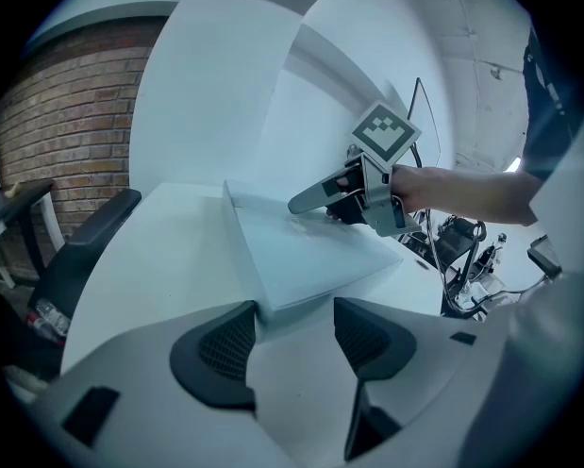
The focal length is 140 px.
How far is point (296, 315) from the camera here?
3.72 inches

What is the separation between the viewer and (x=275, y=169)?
0.692 metres

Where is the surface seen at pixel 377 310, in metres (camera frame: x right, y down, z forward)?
(0.046, 0.041, 0.064)

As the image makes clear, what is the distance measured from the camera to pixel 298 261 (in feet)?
0.358

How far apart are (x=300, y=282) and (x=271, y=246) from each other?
0.037 metres

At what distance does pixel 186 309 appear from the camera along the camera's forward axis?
106 millimetres

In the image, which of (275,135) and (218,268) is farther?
(275,135)

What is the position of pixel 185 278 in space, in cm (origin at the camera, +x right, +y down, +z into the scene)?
(-11.6, 4.9, 13.1)

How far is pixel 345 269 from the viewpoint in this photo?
4.55 inches

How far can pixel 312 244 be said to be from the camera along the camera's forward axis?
128 millimetres

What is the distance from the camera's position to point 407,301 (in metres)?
0.204

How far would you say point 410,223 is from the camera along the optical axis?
6.21 inches

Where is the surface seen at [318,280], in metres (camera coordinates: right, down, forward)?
(0.019, 0.034, 0.101)

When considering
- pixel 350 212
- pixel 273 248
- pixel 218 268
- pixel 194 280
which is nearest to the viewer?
pixel 273 248

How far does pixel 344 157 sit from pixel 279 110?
0.523 metres

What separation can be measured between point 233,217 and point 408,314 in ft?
0.518

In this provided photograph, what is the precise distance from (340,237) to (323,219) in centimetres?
9.8

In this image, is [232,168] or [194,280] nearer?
[194,280]

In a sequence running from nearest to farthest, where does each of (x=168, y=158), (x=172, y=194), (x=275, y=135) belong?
(x=172, y=194) → (x=168, y=158) → (x=275, y=135)

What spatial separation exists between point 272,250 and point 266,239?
13 mm

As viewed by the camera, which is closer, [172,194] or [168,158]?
[172,194]

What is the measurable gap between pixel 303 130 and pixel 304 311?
80.7 centimetres

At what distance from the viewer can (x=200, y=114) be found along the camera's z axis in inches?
11.74
